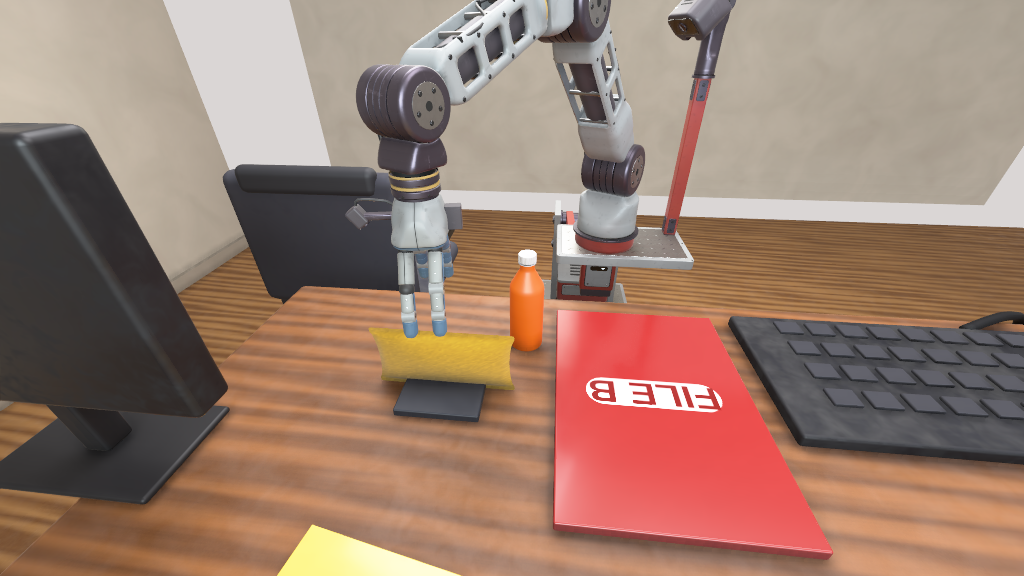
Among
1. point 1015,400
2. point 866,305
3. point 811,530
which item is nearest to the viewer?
point 811,530

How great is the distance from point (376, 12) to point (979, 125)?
16.190 feet

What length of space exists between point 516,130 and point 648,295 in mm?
2074

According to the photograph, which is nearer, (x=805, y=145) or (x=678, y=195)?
(x=678, y=195)

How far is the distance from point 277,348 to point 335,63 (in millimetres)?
3505

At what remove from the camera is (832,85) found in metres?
3.098

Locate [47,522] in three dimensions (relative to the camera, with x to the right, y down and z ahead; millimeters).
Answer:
(-1447, 731, 1218)

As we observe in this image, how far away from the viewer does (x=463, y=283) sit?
2399 mm

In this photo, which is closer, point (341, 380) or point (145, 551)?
point (145, 551)

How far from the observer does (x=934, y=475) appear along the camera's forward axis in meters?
0.542

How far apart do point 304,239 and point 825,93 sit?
12.990ft

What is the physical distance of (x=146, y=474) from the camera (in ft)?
1.768

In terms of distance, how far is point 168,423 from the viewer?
0.611 meters

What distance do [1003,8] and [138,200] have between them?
570.8cm

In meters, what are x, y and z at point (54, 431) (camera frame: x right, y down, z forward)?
(-0.702, 0.220, 0.600)

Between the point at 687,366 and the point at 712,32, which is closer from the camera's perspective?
the point at 687,366

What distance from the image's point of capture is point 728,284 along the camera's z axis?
2.368 meters

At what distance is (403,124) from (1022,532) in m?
0.875

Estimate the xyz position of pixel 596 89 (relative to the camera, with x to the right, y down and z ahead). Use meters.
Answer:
(0.160, -0.376, 0.740)

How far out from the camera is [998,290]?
2291 millimetres

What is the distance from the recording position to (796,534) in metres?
0.462

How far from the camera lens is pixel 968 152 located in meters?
3.244

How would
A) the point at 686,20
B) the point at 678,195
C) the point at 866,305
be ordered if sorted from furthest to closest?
the point at 866,305 → the point at 678,195 → the point at 686,20
